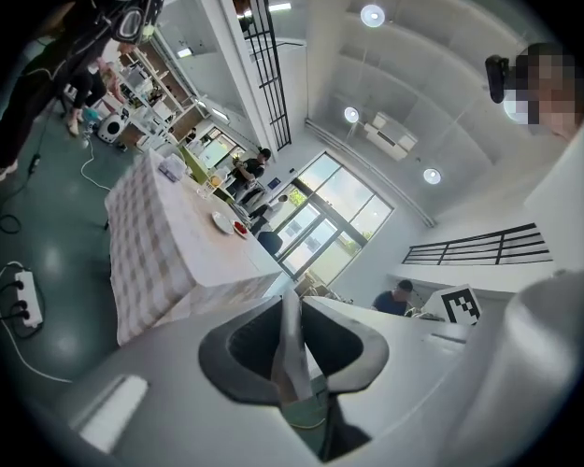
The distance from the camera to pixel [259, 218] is 409.1 cm.
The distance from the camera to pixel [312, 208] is 483.2 cm.
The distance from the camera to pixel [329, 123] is 459.3 cm.
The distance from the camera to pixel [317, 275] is 448.5 cm.
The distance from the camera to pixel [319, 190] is 486.0 cm.
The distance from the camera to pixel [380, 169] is 412.4 cm.
